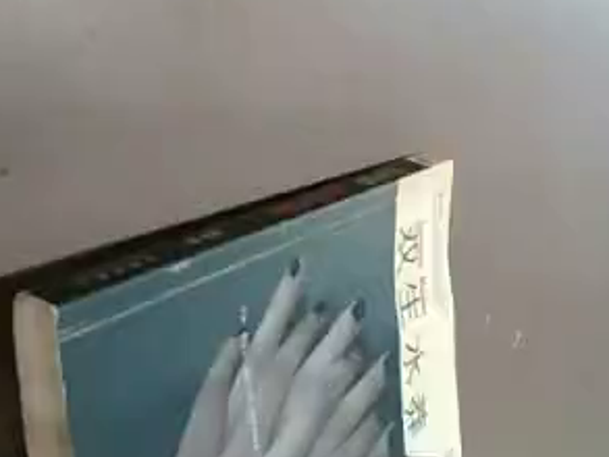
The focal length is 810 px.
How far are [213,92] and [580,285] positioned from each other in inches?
14.28

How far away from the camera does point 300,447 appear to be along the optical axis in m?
0.249

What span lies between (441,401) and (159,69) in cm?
19.3

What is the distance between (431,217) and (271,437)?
0.403 ft

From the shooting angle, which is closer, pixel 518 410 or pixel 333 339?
pixel 333 339

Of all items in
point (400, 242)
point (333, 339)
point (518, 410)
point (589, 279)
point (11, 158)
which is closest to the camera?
point (11, 158)

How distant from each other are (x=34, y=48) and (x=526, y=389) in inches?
14.33

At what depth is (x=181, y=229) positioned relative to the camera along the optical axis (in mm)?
234

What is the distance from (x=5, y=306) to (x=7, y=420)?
29 mm

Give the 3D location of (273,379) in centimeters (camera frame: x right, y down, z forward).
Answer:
(-0.9, 4.3, 23.3)

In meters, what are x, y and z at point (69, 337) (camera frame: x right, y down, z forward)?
(-0.049, 0.023, 0.164)

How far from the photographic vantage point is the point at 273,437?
0.770ft

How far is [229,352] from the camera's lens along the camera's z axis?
21.4cm

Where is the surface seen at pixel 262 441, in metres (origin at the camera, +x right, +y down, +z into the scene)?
(-0.012, 0.061, 0.230)

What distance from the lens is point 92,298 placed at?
16.9cm

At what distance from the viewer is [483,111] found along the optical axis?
38.8 cm

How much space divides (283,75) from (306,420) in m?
0.110

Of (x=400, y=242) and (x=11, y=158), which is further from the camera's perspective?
(x=400, y=242)

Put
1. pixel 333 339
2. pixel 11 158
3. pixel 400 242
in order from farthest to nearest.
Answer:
pixel 400 242 → pixel 333 339 → pixel 11 158

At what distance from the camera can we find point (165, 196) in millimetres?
226

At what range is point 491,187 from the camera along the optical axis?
403 millimetres

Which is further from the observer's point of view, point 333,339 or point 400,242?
point 400,242

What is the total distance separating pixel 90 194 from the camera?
0.670 feet
